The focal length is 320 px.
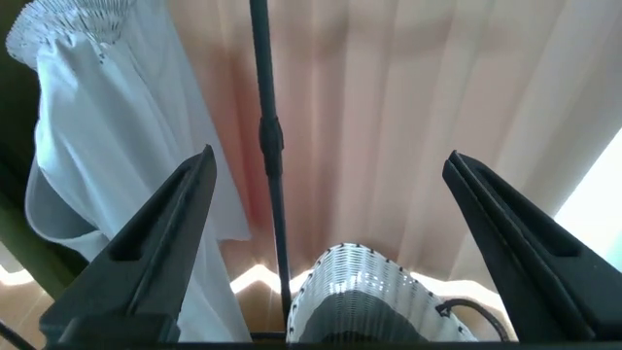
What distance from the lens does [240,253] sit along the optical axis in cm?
114.1

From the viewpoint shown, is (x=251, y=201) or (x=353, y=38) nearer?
(x=353, y=38)

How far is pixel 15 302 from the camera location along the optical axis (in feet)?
3.341

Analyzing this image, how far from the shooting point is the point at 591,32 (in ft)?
1.869

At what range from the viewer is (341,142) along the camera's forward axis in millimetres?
873

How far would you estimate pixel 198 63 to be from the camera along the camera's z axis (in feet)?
2.309

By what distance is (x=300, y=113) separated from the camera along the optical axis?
0.808 metres

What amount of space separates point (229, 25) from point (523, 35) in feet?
1.943

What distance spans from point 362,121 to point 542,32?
0.406 metres

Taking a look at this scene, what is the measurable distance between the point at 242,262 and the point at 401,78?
2.653ft

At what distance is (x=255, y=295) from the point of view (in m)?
1.067

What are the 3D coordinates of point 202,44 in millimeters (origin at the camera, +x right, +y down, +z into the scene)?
(-227, -280, 673)

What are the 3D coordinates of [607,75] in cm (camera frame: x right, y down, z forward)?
(58.2, -19.4, 60.5)

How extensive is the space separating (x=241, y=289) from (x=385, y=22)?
36.24 inches

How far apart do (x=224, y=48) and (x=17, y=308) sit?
1.084 m

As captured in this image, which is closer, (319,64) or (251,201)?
(319,64)

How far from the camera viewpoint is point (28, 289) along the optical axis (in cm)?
104.9

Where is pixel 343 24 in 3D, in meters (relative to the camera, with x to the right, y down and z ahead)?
(0.075, -0.320, 0.669)

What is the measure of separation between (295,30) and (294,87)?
133mm

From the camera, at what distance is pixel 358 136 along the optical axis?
86.0cm
